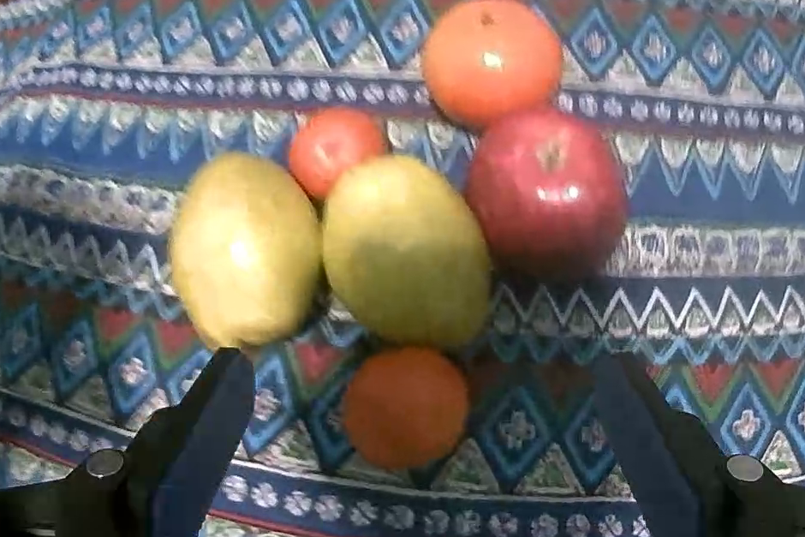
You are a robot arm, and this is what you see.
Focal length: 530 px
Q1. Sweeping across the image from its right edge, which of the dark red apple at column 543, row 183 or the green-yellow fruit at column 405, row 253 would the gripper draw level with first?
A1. the dark red apple

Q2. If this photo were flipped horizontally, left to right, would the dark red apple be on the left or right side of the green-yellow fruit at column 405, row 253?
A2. left

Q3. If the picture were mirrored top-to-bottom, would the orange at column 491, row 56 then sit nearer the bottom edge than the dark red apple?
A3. yes

